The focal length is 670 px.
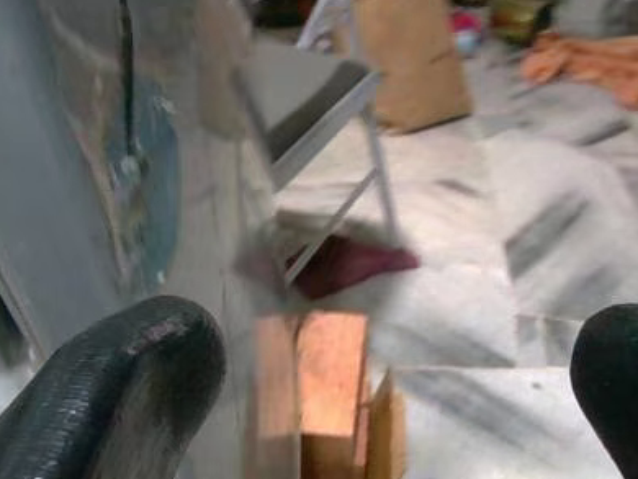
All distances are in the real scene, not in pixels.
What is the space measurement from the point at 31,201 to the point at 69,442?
11.7 centimetres

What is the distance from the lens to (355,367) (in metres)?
0.834

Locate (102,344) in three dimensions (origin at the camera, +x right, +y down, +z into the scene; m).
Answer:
(-0.025, 0.012, 0.078)

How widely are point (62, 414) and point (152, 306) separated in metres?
0.030

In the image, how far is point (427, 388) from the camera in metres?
1.036

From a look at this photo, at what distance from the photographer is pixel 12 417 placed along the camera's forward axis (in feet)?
0.217

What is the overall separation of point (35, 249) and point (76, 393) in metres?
0.112

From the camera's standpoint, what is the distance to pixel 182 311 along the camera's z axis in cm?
9.5

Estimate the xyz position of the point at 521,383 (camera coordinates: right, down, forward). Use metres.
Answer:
(0.326, 0.232, 1.041)

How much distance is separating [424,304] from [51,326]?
105.0 centimetres

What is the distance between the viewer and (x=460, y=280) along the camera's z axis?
4.077ft

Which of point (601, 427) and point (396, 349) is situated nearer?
point (601, 427)

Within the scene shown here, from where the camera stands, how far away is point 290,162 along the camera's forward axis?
879 mm

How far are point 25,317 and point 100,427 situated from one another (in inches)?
4.96

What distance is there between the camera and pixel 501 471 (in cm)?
91.4

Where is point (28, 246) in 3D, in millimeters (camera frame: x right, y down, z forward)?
(-72, 2, 168)

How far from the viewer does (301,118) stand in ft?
3.060

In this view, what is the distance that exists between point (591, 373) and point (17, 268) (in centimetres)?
13.8

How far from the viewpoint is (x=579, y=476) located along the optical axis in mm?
904
